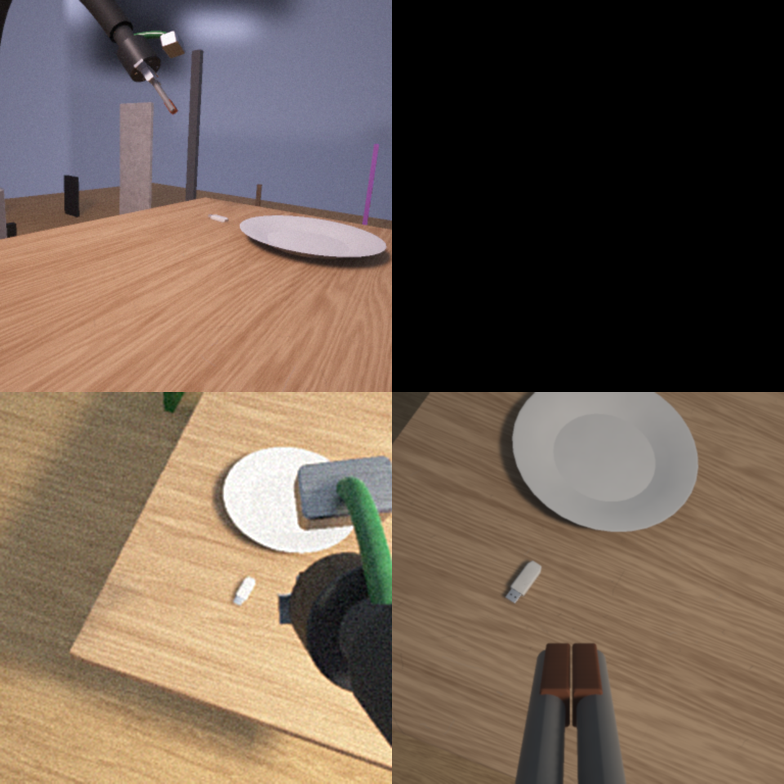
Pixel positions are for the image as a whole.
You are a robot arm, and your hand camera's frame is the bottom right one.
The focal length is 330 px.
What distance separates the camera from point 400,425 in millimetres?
1267

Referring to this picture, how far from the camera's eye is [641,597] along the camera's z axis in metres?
0.375

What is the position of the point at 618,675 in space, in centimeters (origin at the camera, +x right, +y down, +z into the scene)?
(3.2, 9.2, 34.5)

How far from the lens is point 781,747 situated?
353mm

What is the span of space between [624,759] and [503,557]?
24.3 cm

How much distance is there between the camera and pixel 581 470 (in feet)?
1.336

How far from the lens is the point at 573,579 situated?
14.46 inches

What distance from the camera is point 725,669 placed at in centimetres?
36.8

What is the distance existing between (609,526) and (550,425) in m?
0.161

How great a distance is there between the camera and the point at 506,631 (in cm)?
33.7

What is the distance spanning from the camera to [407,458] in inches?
14.74

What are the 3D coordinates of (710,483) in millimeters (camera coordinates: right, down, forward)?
(162, -139, 441)

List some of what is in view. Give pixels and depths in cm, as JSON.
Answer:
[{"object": "plate", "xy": [606, 457], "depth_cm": 41.9}, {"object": "plug", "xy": [523, 581], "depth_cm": 34.7}]

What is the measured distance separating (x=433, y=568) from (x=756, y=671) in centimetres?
37.3

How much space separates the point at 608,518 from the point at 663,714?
8.80 inches
